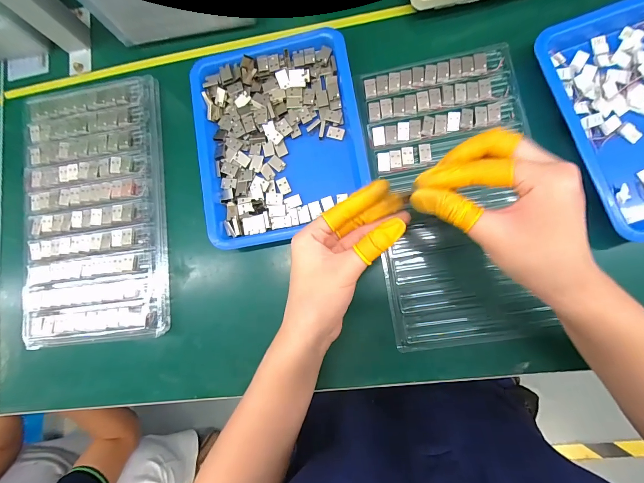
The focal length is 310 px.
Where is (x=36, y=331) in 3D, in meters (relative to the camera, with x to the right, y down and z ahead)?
(-0.303, 0.096, 0.333)

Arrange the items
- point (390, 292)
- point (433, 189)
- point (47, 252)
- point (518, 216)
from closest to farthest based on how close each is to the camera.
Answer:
point (518, 216)
point (433, 189)
point (390, 292)
point (47, 252)

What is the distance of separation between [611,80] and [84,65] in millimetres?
591

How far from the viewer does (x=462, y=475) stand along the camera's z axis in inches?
7.84

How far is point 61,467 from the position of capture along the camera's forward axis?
837 millimetres

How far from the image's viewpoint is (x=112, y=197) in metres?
0.350

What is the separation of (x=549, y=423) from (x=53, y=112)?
1379 mm

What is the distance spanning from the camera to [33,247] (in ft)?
1.165

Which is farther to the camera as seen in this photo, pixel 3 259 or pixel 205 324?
pixel 3 259

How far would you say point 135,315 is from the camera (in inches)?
12.89

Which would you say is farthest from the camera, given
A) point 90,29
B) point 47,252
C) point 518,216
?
point 90,29

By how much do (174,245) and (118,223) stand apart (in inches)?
2.44

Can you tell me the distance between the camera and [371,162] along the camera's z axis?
326mm

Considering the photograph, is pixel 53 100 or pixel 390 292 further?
pixel 53 100

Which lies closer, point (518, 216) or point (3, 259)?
point (518, 216)

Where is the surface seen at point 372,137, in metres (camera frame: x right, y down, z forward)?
(0.053, -0.110, 0.330)

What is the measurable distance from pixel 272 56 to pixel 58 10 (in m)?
0.250

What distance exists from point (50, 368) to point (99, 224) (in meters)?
0.177

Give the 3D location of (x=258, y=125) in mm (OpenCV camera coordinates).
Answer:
(-70, -128, 343)

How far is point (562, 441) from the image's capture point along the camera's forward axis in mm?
937

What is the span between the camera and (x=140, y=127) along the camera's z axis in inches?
14.19

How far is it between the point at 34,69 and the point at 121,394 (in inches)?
16.66

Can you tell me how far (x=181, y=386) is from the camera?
332mm
